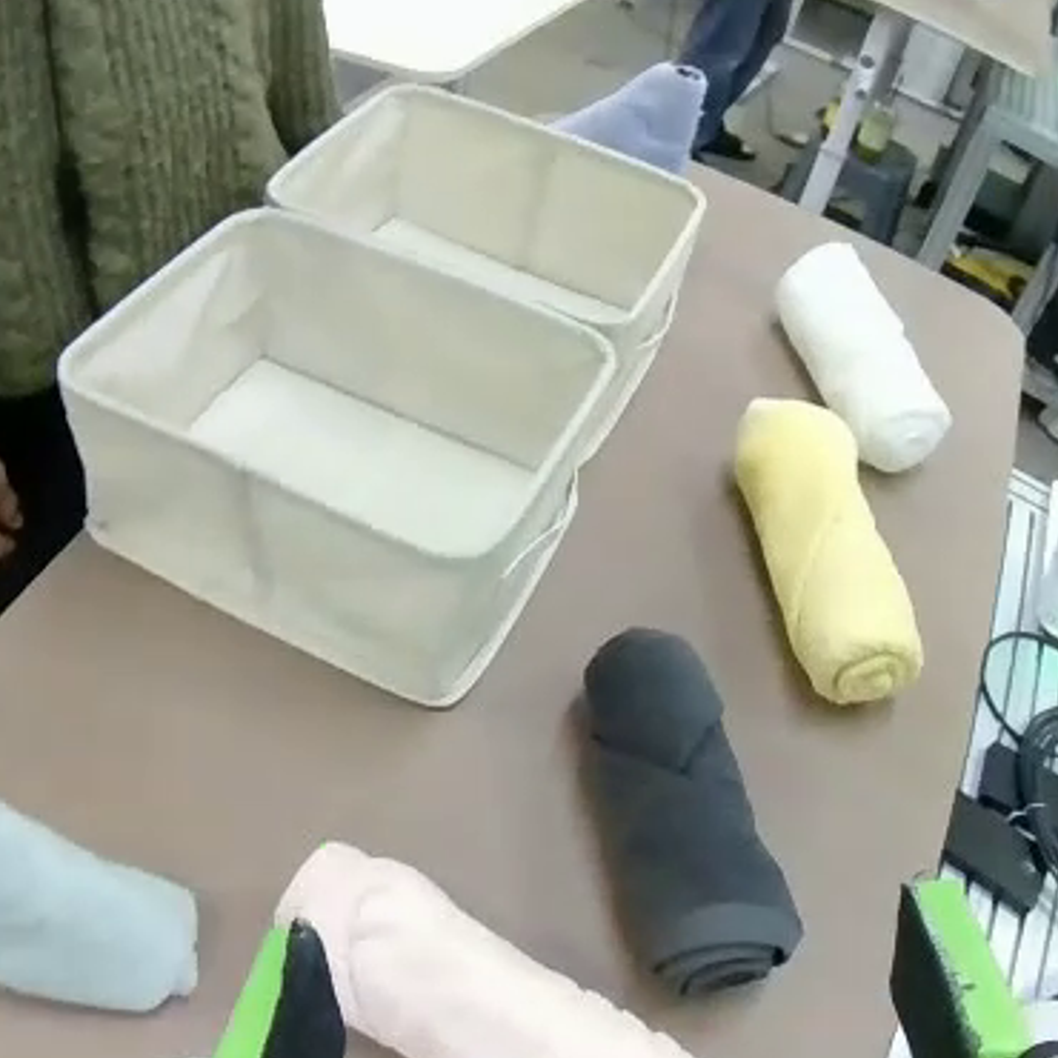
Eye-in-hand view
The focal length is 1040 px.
### Quick one: the dark grey towel at (701, 893) narrower than 0.1 meters? (Y/N)
Y

### Without touching the camera, which way should the dark grey towel at (701, 893) be moved sideways so that it's centred horizontally in the frame?
left

